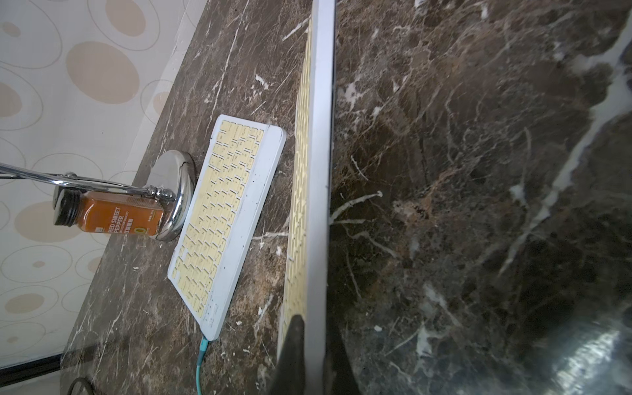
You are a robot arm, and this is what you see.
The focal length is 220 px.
Q1. How far away does point <72, 347> sit from the point where this was shot (centimetres)? Tell me briefly.
A1. The z-distance from the camera to point <72, 347> is 57.4 cm.

Q2. Pick the nearer of point <58, 272> and point <140, 39>. Tell me briefly.
A2. Between point <58, 272> and point <140, 39>, the lens is nearest to point <140, 39>.

Q3. Can you tell how far point <97, 234> is from the camera (centimetres)? Tell me briefly.
A3. Along the camera's viewing axis, point <97, 234> is 56.4 cm out.

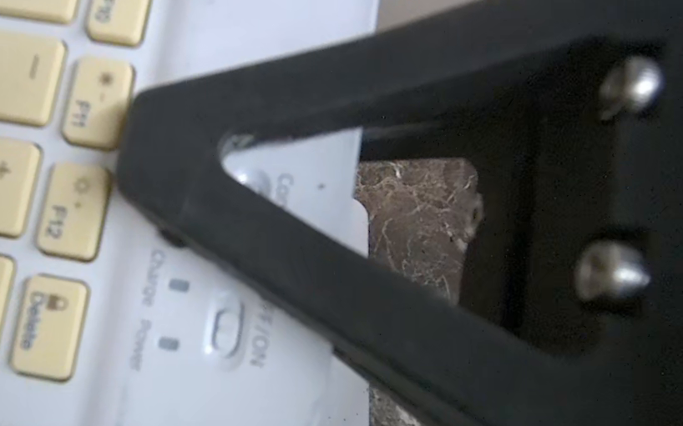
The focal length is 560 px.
Q4. How far away does point <158, 382> sit from the point where this was shot (centimetres)? Tell me briefly.
A4. The z-distance from the camera to point <158, 382> is 7.4 cm.

Q5. Can you tell how far point <340, 341> is from the camera (centimetres)? Tell me briefly.
A5. Along the camera's viewing axis, point <340, 341> is 7.3 cm out.

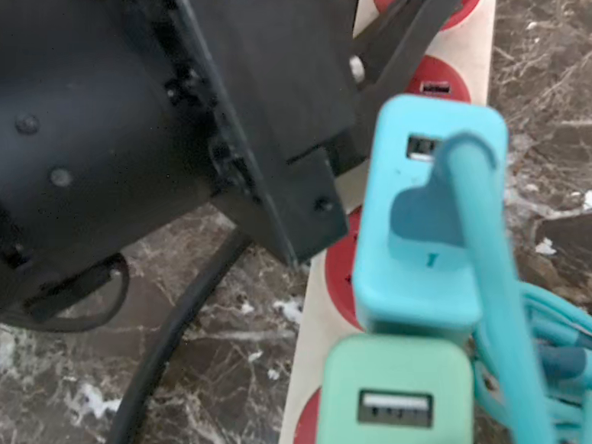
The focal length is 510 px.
Q6. How far away does the green charger at <389, 410> sit from the point where this was shot (centimetres)? Tell me briefly.
A6. The z-distance from the camera to the green charger at <389, 410> is 8.0 cm.

Q7. Can you tell how far point <11, 148> is from the camera (centimetres)? Tell me briefly.
A7. Along the camera's viewing axis, point <11, 148> is 9.3 cm out.

